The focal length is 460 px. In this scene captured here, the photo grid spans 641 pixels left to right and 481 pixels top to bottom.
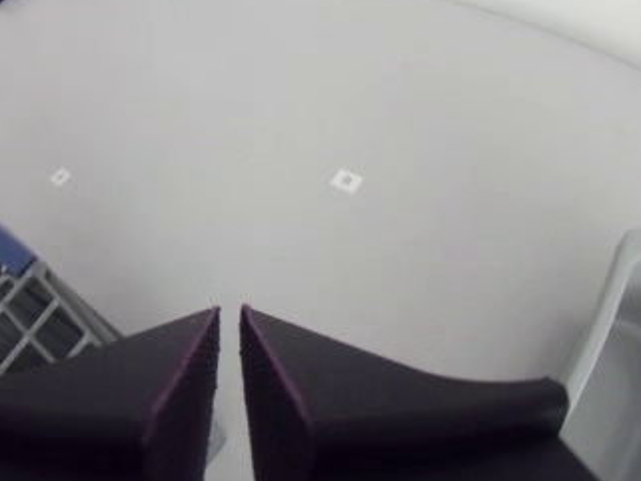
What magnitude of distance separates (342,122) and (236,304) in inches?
6.22

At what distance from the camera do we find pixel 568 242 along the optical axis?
0.259 metres

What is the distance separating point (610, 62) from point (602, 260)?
22.4 cm

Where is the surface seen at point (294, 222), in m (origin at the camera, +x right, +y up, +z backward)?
(-0.016, 0.011, -0.287)

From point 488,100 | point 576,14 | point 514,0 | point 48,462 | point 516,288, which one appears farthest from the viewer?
point 514,0

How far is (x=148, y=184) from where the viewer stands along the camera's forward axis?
317mm

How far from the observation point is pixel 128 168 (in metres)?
0.328

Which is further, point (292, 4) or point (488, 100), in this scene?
point (292, 4)

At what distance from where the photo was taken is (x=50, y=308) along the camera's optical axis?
12.1 centimetres

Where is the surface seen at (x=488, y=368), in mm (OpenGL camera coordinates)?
(91, -68, -226)

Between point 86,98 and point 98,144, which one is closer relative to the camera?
point 98,144

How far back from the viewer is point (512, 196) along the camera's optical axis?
0.281 m

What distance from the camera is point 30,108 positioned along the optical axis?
0.396 m

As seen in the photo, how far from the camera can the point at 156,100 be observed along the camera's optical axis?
0.372 metres

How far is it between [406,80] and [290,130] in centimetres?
10.7

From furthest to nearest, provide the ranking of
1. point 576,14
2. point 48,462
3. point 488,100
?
point 576,14 > point 488,100 > point 48,462

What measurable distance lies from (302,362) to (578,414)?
0.210m

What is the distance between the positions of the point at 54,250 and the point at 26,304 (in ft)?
0.628

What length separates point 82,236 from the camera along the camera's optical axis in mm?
295

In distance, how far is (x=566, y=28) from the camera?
1.246ft

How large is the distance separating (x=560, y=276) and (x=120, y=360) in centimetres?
25.7

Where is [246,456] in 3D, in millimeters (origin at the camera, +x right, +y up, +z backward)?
(-33, -110, -211)

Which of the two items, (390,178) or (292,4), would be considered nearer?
(390,178)
